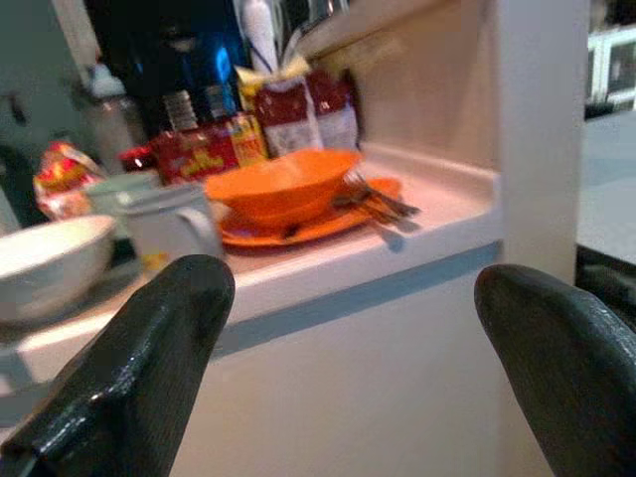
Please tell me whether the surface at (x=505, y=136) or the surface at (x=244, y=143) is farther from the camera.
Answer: surface at (x=244, y=143)
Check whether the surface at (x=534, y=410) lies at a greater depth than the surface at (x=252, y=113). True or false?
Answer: false
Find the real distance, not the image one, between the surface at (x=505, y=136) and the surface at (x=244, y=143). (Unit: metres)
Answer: 0.408
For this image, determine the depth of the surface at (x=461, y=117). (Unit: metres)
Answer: 0.403
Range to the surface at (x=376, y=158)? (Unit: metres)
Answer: 0.642
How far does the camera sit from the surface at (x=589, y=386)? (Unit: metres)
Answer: 0.064
